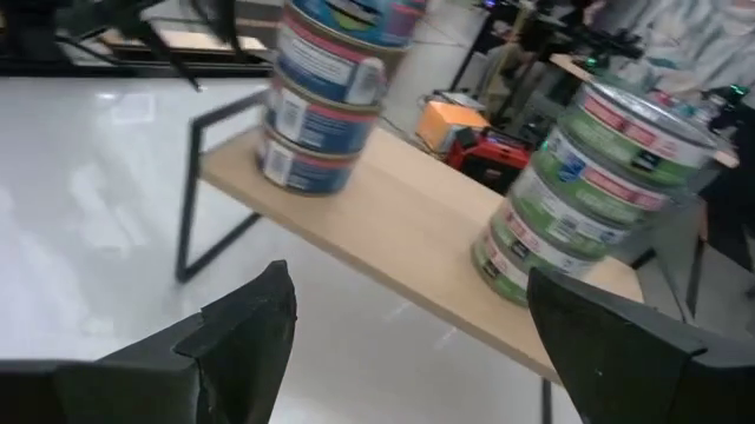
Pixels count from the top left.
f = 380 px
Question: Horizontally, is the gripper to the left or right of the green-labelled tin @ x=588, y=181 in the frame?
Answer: left

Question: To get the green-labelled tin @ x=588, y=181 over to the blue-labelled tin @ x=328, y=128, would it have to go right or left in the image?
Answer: left

